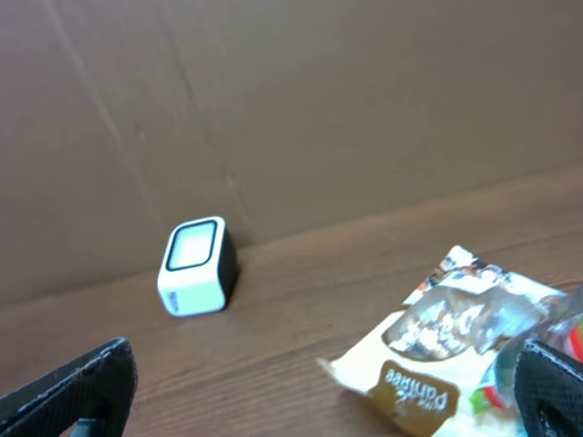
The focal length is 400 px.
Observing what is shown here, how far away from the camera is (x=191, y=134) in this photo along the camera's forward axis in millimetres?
608

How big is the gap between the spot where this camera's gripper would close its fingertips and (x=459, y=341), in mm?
293

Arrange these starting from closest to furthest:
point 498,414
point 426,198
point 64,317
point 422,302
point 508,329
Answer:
1. point 498,414
2. point 508,329
3. point 422,302
4. point 426,198
5. point 64,317

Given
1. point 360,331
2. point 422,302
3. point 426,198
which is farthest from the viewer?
point 426,198

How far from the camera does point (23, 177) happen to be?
661 millimetres

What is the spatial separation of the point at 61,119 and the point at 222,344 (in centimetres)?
41.4

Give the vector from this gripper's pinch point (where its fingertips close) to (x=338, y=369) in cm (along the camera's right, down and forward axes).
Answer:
(3.5, 10.0, 25.3)

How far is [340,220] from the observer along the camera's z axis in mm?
661

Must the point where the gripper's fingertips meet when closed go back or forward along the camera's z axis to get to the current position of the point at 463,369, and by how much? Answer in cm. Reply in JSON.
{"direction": "forward", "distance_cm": 21.5}

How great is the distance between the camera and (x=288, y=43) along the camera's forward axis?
1.763ft

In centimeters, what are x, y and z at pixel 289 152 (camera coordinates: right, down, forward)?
(-0.1, -10.2, 61.1)

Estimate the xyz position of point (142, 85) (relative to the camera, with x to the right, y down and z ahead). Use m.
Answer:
(-0.210, -0.190, 0.578)

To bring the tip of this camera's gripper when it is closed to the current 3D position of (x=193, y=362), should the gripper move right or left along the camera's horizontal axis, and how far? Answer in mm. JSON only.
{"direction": "left", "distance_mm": 122}

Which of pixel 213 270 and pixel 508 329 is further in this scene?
pixel 213 270

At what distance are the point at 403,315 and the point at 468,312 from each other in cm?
6.1

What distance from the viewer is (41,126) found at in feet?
2.03

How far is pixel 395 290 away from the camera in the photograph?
468 millimetres

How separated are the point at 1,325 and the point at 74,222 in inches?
8.97

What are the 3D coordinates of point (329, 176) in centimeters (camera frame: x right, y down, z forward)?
(6.3, -6.7, 62.6)

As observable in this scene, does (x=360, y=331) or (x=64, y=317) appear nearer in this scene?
(x=360, y=331)

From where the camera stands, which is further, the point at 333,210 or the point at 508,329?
the point at 333,210

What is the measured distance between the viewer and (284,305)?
0.52 metres

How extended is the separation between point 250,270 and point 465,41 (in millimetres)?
453

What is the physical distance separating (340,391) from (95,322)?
17.09 inches

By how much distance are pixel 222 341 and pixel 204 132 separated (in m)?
0.31

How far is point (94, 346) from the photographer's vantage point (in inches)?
22.71

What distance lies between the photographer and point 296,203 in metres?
0.65
